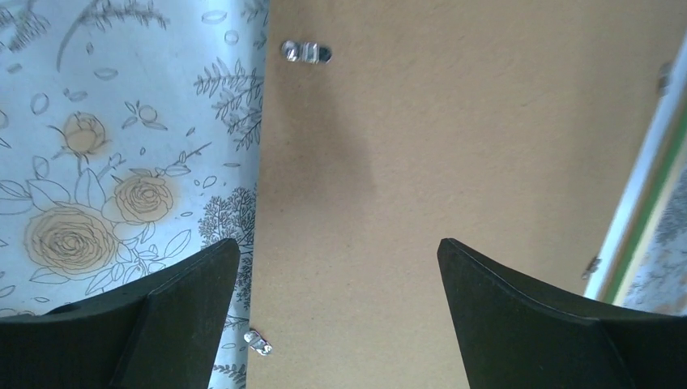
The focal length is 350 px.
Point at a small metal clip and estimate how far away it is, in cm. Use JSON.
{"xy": [309, 52], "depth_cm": 16.4}
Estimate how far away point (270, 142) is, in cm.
17.1
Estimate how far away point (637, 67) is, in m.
0.246
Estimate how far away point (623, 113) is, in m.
0.256
